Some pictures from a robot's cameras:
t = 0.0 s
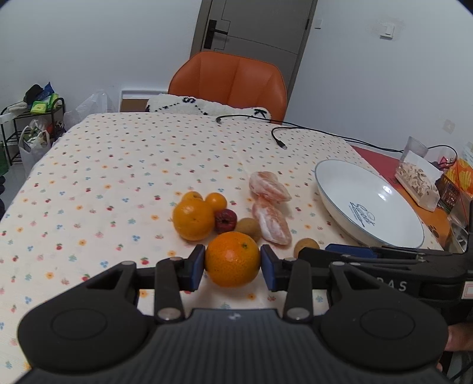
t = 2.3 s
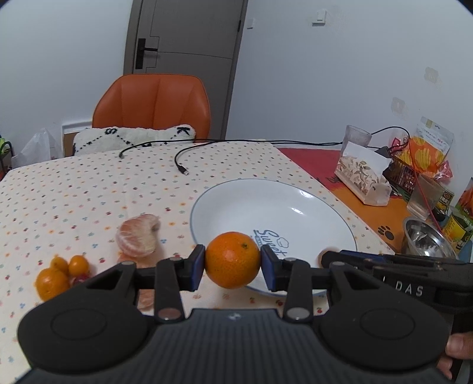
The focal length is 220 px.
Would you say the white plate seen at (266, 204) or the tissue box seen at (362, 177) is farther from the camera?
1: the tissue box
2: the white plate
1
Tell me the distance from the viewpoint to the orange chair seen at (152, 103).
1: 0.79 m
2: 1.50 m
1
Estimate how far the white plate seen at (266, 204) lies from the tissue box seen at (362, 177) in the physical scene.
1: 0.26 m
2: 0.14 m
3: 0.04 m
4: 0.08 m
1
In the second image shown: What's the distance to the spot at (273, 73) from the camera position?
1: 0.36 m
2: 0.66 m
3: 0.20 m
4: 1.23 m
4
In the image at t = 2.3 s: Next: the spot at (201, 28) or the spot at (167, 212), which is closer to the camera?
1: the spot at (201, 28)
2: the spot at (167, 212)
2
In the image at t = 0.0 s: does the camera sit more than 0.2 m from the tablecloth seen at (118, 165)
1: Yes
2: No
1
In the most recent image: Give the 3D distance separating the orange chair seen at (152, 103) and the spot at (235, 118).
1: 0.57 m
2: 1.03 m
2
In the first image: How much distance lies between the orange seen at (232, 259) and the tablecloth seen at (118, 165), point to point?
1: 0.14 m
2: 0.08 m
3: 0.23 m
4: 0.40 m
3
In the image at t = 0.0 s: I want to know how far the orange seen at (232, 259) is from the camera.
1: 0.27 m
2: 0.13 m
2
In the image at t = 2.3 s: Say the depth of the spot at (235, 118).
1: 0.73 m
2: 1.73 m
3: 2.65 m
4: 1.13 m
2
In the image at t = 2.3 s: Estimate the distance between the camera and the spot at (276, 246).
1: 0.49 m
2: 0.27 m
2
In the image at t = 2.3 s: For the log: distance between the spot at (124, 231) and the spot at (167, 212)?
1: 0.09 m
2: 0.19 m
1
